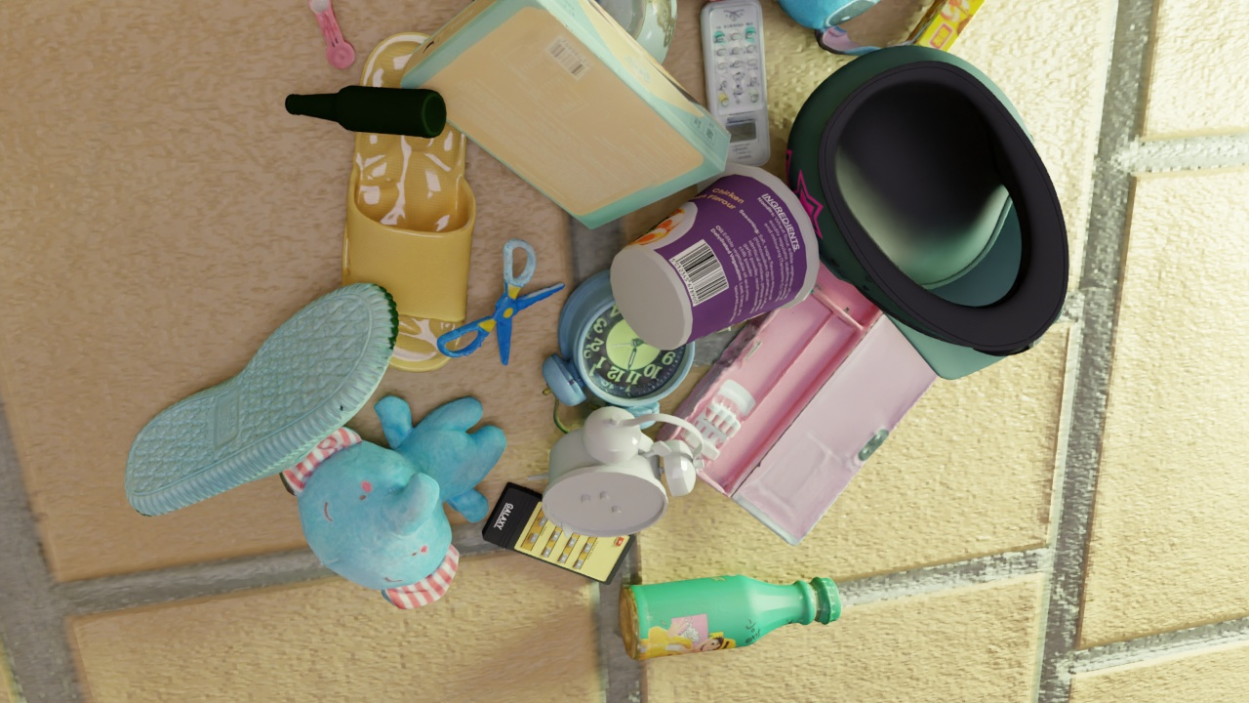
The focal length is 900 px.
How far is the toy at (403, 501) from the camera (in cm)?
73.7
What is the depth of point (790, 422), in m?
0.803
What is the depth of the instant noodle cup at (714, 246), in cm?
68.4
